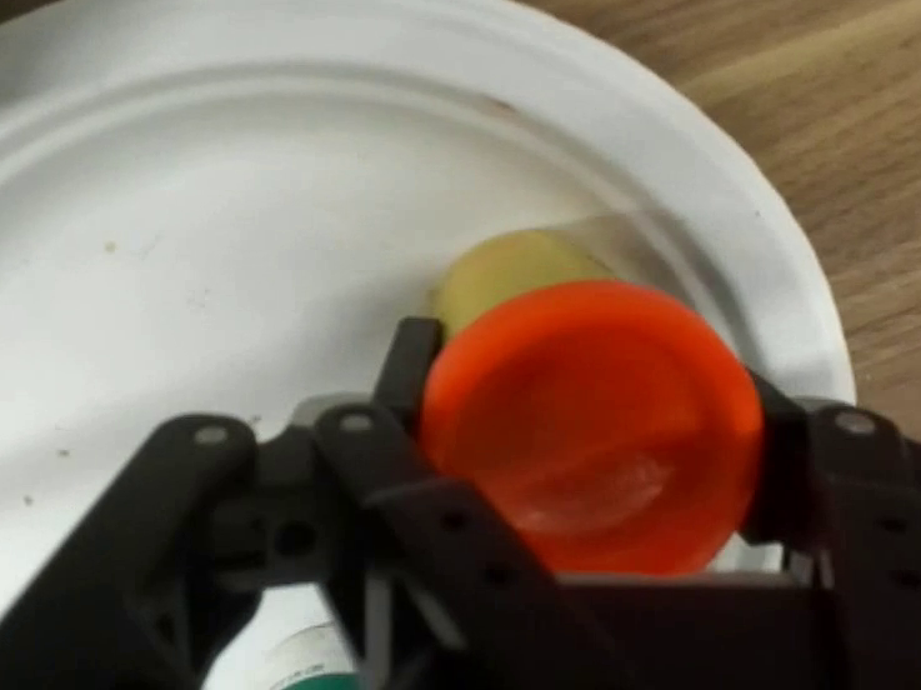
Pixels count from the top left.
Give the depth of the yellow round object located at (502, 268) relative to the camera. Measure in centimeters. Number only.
16.1

